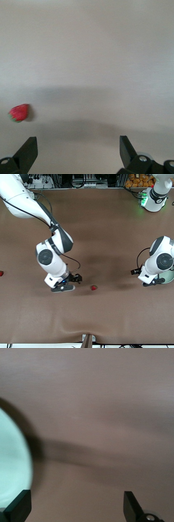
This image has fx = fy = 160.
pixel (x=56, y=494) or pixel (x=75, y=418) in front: Pixel (x=75, y=418).
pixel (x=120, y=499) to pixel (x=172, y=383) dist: 180 mm.
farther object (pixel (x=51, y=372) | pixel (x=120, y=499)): Pixel (x=120, y=499).
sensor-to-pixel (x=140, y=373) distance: 194 mm.
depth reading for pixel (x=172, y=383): 194 mm.
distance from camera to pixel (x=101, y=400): 206 mm.
